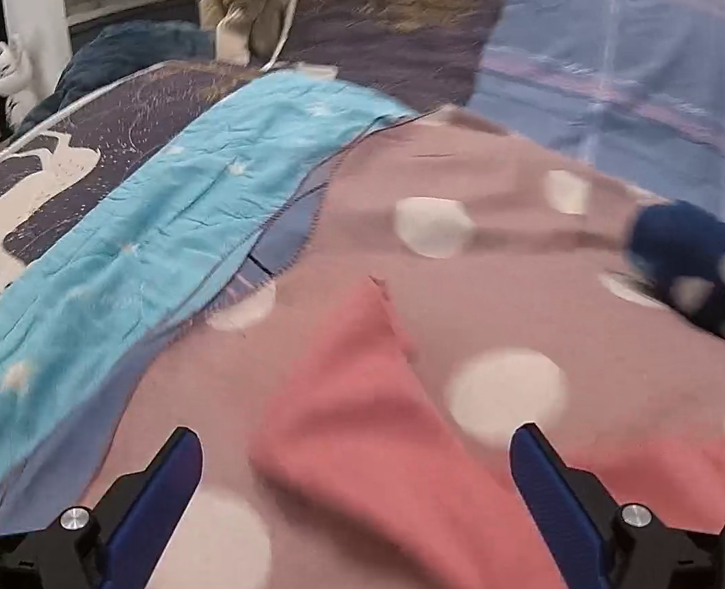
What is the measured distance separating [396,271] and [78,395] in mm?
247

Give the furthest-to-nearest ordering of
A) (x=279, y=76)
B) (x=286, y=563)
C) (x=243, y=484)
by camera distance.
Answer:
(x=279, y=76) → (x=243, y=484) → (x=286, y=563)

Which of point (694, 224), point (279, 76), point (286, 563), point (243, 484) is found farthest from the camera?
point (279, 76)

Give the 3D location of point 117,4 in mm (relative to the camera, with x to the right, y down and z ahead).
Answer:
(-1725, -2102, 2101)

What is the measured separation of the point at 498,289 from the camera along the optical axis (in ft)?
1.047

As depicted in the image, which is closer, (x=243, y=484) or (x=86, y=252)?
(x=243, y=484)

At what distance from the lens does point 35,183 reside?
0.348m

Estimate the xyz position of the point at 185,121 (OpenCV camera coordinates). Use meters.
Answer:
(-0.201, -0.200, 0.425)

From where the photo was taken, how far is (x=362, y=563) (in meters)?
0.163

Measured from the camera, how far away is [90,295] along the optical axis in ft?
0.857

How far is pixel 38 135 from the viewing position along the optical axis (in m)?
0.407

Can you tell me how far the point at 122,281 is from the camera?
286 mm

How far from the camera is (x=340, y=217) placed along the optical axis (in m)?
0.358

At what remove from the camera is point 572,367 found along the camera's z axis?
0.241 metres

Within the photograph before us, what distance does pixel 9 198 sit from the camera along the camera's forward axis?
1.077 feet

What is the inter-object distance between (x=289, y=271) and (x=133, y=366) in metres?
0.138

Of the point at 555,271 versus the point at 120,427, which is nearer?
the point at 120,427

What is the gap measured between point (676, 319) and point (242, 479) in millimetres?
339

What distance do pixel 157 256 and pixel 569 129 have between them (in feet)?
2.301

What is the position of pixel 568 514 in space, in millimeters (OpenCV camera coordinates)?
(43, 45, 72)

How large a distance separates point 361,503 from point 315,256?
0.208 m

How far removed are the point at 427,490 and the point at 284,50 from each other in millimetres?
963
